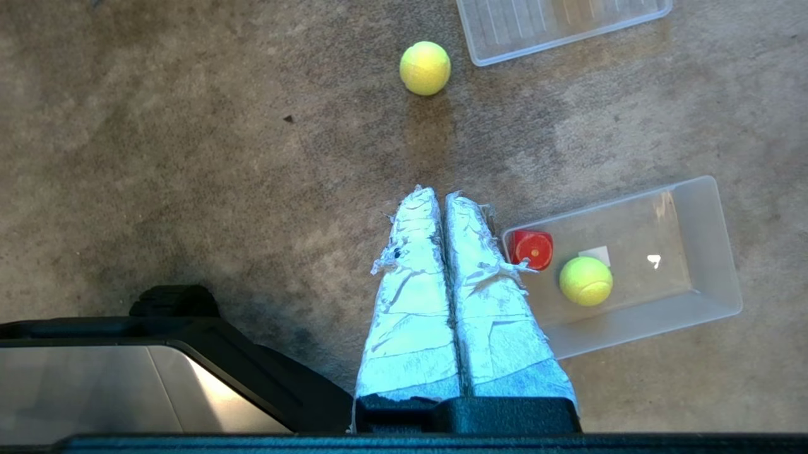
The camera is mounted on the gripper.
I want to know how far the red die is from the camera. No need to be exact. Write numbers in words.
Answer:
Fifty-two centimetres
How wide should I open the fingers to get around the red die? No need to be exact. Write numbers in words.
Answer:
Six centimetres
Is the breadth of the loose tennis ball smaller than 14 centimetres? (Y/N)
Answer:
Y
